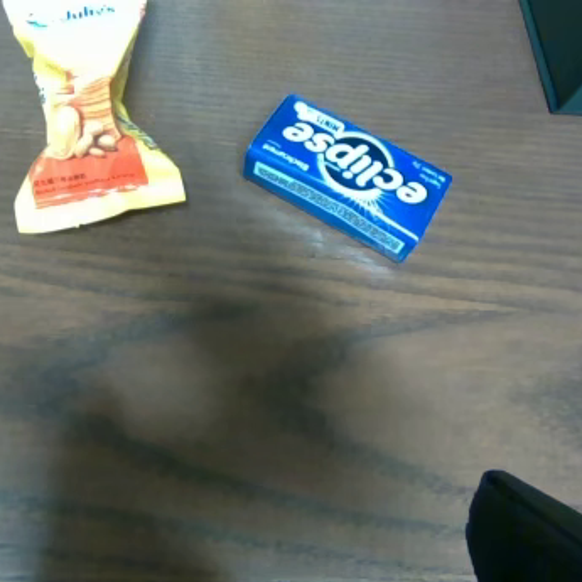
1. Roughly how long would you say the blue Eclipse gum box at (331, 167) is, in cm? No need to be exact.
8 cm
